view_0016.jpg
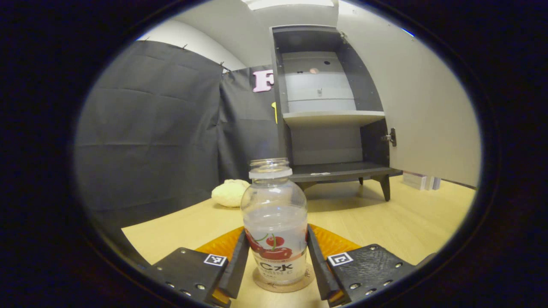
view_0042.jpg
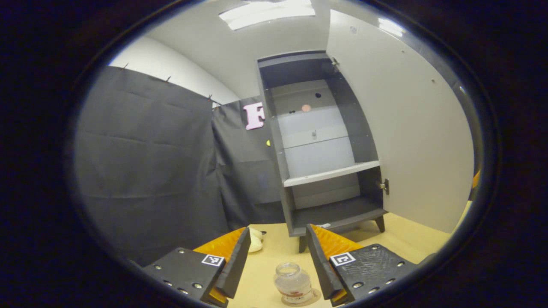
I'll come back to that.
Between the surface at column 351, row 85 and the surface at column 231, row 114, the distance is 1.230m.
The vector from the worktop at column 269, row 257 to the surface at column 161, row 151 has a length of 1.016m.
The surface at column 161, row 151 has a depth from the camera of 0.749m.
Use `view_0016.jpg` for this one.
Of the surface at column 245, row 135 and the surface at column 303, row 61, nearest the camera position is the surface at column 303, row 61.
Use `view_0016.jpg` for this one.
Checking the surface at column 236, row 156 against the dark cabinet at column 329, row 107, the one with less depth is the dark cabinet at column 329, row 107.
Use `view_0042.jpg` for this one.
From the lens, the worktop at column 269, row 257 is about 0.455m away.
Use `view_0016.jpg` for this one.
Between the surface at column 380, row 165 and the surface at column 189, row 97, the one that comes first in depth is the surface at column 380, row 165.
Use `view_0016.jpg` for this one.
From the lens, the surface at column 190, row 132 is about 0.932m away.
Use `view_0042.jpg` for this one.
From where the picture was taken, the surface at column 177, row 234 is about 0.637m away.
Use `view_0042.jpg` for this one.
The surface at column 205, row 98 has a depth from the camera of 1.389m.
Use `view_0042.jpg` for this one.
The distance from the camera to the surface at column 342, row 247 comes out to 0.084m.
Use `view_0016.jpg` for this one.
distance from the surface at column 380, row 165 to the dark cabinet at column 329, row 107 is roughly 0.438m
